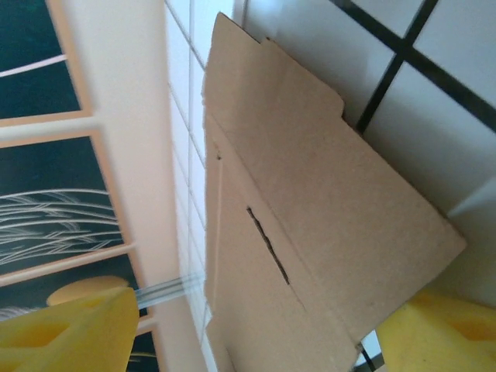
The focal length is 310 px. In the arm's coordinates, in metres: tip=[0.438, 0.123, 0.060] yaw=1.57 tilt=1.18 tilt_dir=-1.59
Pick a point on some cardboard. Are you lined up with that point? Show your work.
Cardboard: pixel (322, 240)
Spot straight below the gripper: (351, 269)
Offset right in the picture ≈ -0.017 m
Offset up in the picture ≈ 0.002 m
Picture right, in the arm's axes = (cos(yaw), sin(yaw)) = (cos(1.57), sin(1.57)) = (0.001, 1.000)
Picture up, in the arm's axes = (-sin(yaw), cos(yaw)) = (-1.000, 0.001)
Move = offset right · picture right + offset up · picture up = -0.017 · (0.001, 1.000) + 0.002 · (-1.000, 0.001) = (-0.002, -0.017) m
New position = tip + move = (0.438, 0.123) + (-0.002, -0.017) = (0.436, 0.106) m
Distance to move = √((-0.002)² + (-0.017)²) = 0.017 m
Lined up (within 0.02 m)? 0.017 < 0.02, so yes
